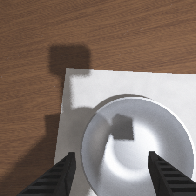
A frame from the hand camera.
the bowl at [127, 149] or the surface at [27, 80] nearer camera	the bowl at [127, 149]
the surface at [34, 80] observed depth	0.342 m
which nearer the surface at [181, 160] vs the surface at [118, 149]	the surface at [181, 160]
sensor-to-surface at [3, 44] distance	0.371 m
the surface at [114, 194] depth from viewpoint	0.259 m
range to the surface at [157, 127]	0.262 m
